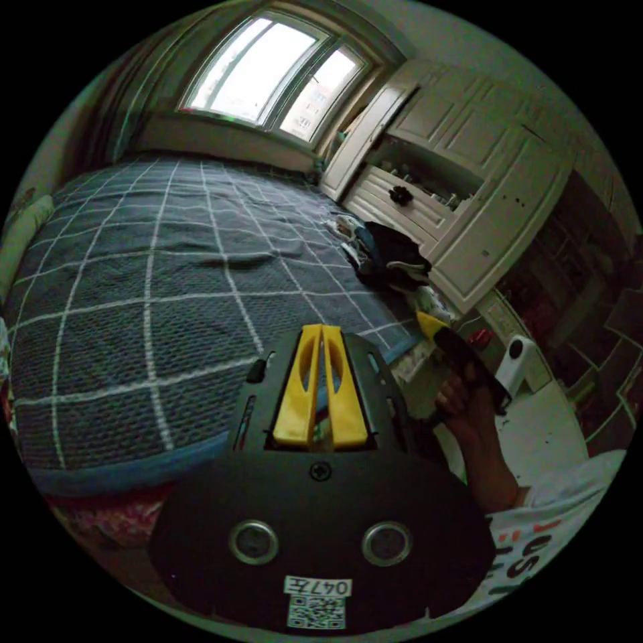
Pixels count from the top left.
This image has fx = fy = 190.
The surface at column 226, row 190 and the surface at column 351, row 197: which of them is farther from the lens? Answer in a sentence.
As for the surface at column 226, row 190 and the surface at column 351, row 197, the farther away is the surface at column 351, row 197.
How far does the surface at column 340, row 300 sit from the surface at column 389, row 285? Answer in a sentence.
The 3D distance between the surface at column 389, row 285 and the surface at column 340, row 300 comes to 45.5 centimeters.
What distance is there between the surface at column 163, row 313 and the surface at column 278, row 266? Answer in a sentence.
Going straight from the surface at column 163, row 313 to the surface at column 278, row 266 covers 49.1 centimeters.
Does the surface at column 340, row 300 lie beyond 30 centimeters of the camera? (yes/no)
Yes
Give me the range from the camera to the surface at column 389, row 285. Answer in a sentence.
The distance between the lens and the surface at column 389, row 285 is 111.4 centimeters.
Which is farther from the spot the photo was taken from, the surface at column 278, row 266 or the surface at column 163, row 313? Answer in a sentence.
Of the surface at column 278, row 266 and the surface at column 163, row 313, the one sitting further away is the surface at column 278, row 266.
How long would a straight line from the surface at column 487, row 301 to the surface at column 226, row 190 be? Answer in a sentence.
A string stretched from the surface at column 487, row 301 to the surface at column 226, row 190 would measure 254.0 centimeters.
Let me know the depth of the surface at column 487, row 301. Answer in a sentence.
Judging by eye, the surface at column 487, row 301 is 150.3 centimeters from the camera.
